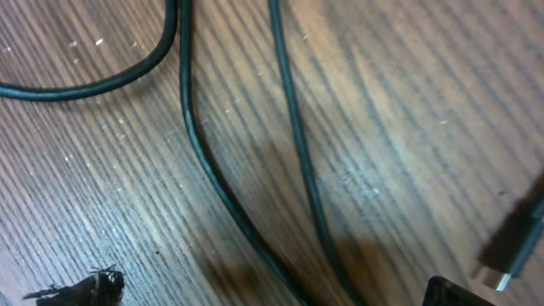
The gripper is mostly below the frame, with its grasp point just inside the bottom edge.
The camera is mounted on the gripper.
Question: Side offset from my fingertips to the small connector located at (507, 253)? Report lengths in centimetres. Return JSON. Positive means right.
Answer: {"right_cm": 9.0}

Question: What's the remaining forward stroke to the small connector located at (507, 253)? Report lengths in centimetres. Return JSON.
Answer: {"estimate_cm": 2.7}

